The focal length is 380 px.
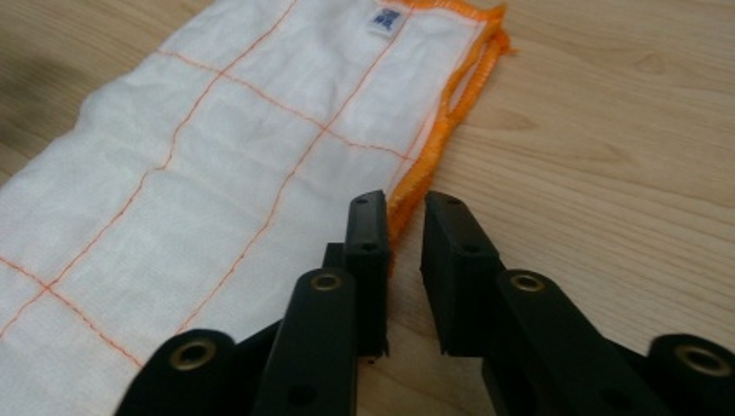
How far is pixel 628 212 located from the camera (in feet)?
0.435

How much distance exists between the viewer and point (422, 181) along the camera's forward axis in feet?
0.441

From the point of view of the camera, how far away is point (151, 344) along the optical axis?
0.364 ft

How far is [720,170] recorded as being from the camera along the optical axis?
140mm

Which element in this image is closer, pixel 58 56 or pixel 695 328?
pixel 695 328

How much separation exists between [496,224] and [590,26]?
0.410 ft

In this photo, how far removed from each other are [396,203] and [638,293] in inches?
3.22

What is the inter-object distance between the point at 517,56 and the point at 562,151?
0.184 feet

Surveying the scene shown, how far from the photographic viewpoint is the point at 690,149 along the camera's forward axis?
0.145 m

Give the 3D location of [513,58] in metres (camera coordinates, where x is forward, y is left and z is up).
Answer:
(0.173, -0.068, 0.069)

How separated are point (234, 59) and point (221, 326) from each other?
112mm

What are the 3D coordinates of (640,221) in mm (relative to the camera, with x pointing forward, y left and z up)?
(131, -96, -5)

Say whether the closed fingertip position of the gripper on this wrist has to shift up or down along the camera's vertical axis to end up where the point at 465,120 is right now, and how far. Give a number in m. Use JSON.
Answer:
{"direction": "up", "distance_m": 0.043}

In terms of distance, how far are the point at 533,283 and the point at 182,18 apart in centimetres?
21.3

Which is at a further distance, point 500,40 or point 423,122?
point 500,40

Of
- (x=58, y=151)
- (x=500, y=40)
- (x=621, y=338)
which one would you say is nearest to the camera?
(x=621, y=338)

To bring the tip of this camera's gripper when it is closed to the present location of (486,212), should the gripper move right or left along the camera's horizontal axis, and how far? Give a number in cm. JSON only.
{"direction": "right", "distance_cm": 3.4}

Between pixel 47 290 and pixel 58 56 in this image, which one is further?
pixel 58 56

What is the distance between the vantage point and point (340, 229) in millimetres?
117

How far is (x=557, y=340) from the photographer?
5.5cm

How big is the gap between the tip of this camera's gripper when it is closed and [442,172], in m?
0.042

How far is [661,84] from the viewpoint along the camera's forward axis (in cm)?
16.2

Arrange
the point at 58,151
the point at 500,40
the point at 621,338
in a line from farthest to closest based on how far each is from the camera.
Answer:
the point at 500,40, the point at 58,151, the point at 621,338

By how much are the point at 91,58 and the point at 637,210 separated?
248 millimetres

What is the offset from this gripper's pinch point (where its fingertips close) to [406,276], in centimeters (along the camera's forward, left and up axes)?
(1.1, -0.4, -1.6)

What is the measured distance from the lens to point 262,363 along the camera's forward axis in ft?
0.208

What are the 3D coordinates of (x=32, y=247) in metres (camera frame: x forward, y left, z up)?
(0.124, 0.111, -0.013)
